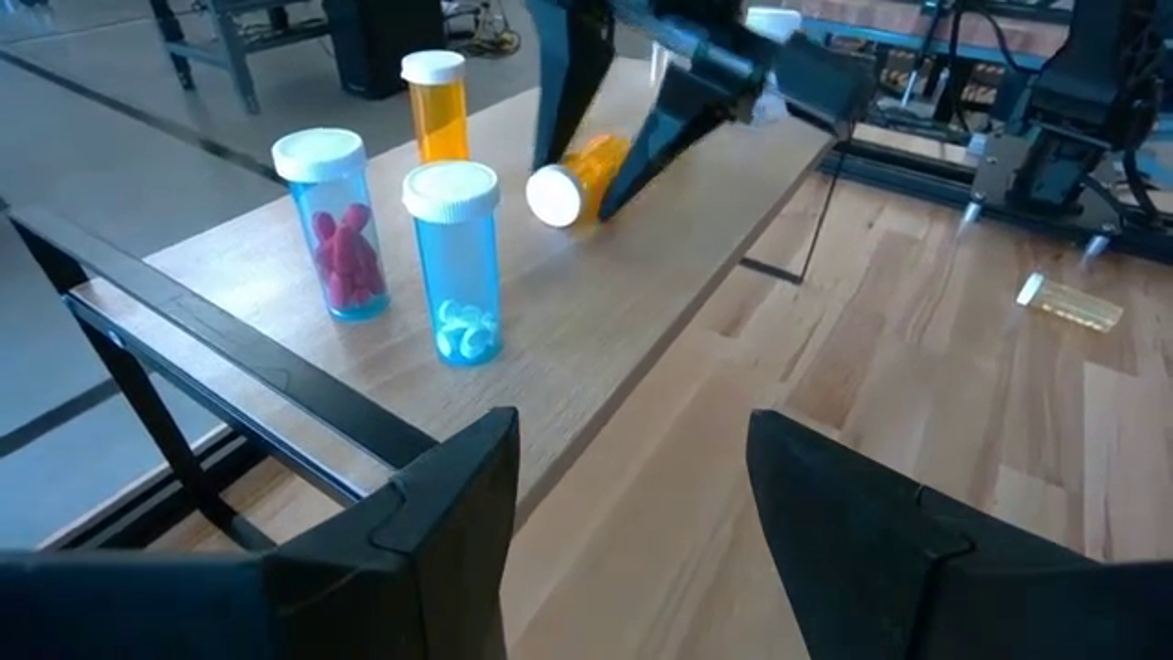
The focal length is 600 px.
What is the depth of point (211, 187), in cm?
238.4
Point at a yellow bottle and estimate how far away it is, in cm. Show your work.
Position in the image: (569, 184)
Edges: (533, 213), (622, 161)
Apparent span = sqrt((622 - 533)^2 + (213 - 161)^2) = 103 px
True span: about 4.7 cm
Depth = focal length * true span / apparent span = 600 * 4.7 / 103 = 27.4 cm
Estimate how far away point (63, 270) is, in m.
0.222
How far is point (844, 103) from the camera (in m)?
0.231
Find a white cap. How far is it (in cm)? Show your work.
Position in the image: (319, 154)
Edges: (275, 163), (361, 146)
Apparent span = sqrt((361 - 275)^2 + (163 - 146)^2) = 88 px
True span: about 2.7 cm
Depth = focal length * true span / apparent span = 600 * 2.7 / 88 = 18.4 cm
